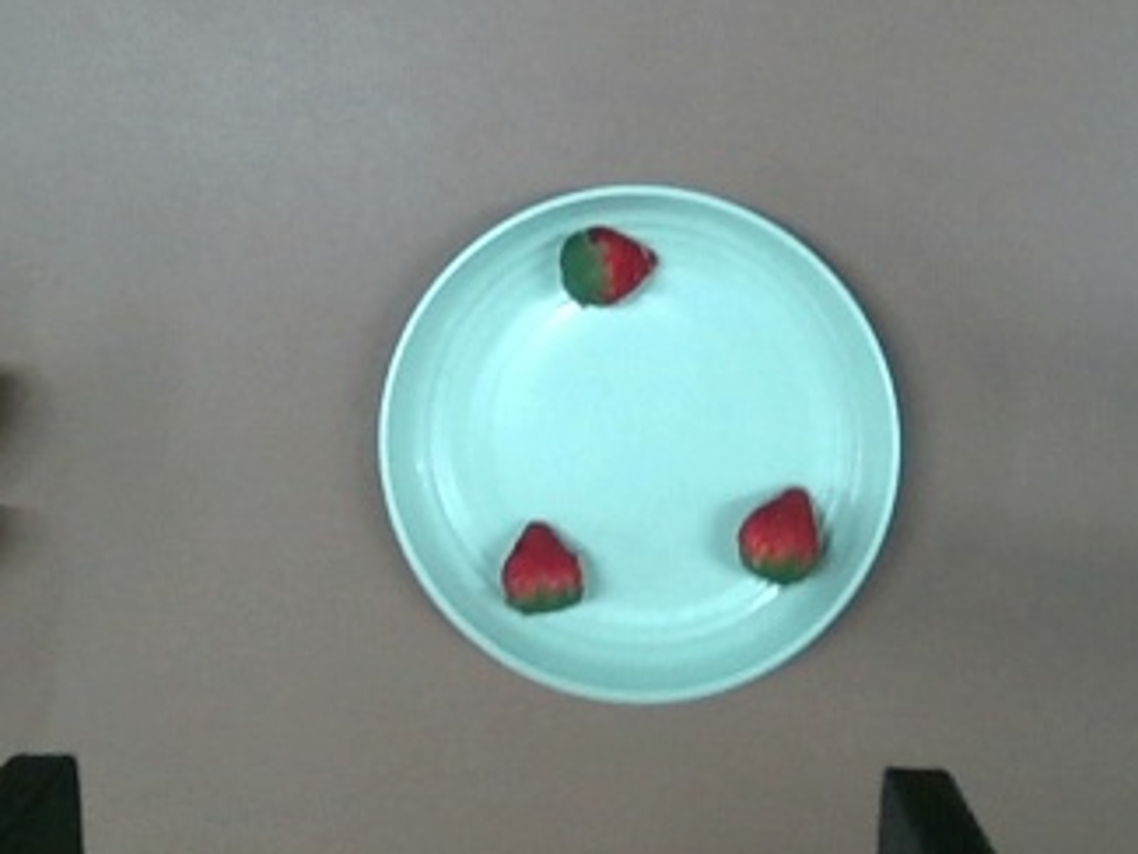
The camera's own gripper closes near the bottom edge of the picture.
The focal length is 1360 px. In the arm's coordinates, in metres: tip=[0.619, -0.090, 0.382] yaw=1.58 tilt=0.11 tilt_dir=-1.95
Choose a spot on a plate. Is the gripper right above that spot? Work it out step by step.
Plate: at (639, 421)
Where the gripper would land: (640, 444)
Error right in the image ≈ -0.001 m
Error up in the image ≈ 0.009 m
Image right, in the arm's axes = (cos(yaw), sin(yaw)) = (cos(1.58), sin(1.58)) = (-0.009, 1.000)
Image up, in the arm's axes = (-sin(yaw), cos(yaw)) = (-1.000, -0.009)
Move = error right × image right + error up × image up = -0.001 × (-0.009, 1.000) + 0.009 × (-1.000, -0.009) = (-0.009, -0.001) m
New position = tip + move = (0.619, -0.090) + (-0.009, -0.001) = (0.610, -0.091) m
Length of the move = √((-0.009)² + (-0.001)²) = 0.009 m
Lined up (within 0.02 m)? 0.009 < 0.02, so yes
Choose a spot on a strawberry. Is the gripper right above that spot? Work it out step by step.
Strawberry: at (600, 264)
Where the gripper would land: (640, 444)
Error right in the image ≈ -0.012 m
Error up in the image ≈ 0.071 m
Image right, in the arm's axes = (cos(yaw), sin(yaw)) = (cos(1.58), sin(1.58)) = (-0.009, 1.000)
Image up, in the arm's axes = (-sin(yaw), cos(yaw)) = (-1.000, -0.009)
Move = error right × image right + error up × image up = -0.012 × (-0.009, 1.000) + 0.071 × (-1.000, -0.009) = (-0.071, -0.013) m
New position = tip + move = (0.619, -0.090) + (-0.071, -0.013) = (0.548, -0.103) m
Length of the move = √((-0.071)² + (-0.013)²) = 0.072 m
Lined up (within 0.02 m)? 0.072 ≥ 0.02, so no
